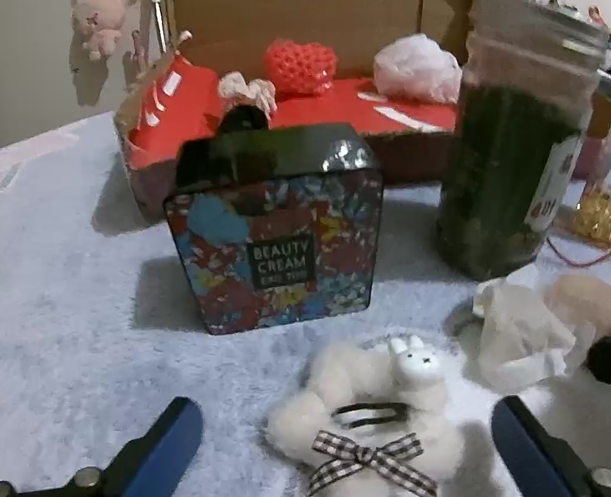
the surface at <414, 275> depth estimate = 0.163 meters
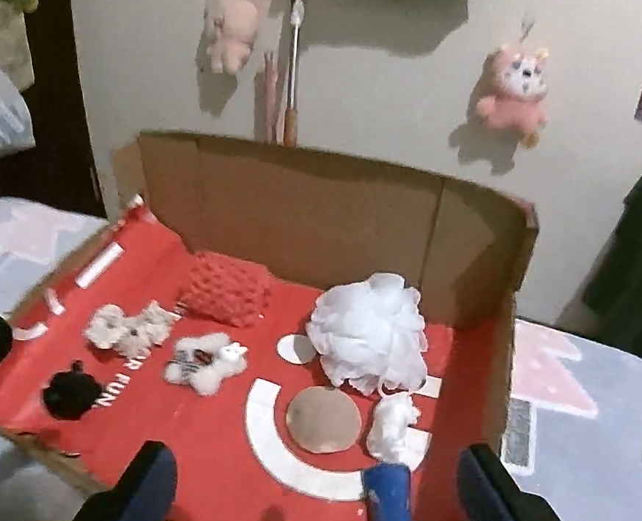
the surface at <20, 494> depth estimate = 0.131 meters
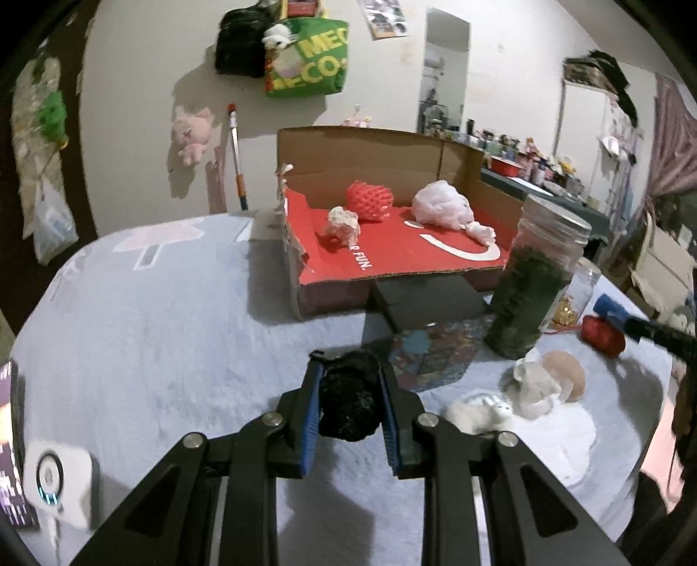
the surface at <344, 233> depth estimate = 0.289 meters
